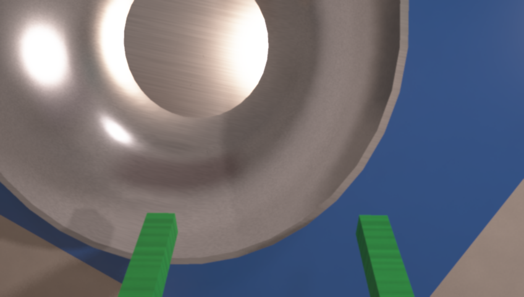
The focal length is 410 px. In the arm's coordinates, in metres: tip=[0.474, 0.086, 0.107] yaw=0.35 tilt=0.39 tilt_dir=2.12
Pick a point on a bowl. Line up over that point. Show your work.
Bowl: at (193, 114)
Spot straight below the gripper: (273, 191)
Offset right in the image: about -0.046 m
Offset up in the image: about 0.033 m
Image right, in the arm's axes = (cos(yaw), sin(yaw)) = (cos(0.35), sin(0.35)) = (0.939, 0.343)
Image up, in the arm's axes = (-sin(yaw), cos(yaw)) = (-0.343, 0.939)
Move = offset right * image right + offset up * image up = -0.046 * (0.939, 0.343) + 0.033 * (-0.343, 0.939) = (-0.055, 0.015) m
New position = tip + move = (0.474, 0.086) + (-0.055, 0.015) = (0.419, 0.101) m
Distance to move = sqrt((-0.055)^2 + 0.015^2) = 0.057 m
Already lined up (within 0.02 m)? 0.057 >= 0.02, so no
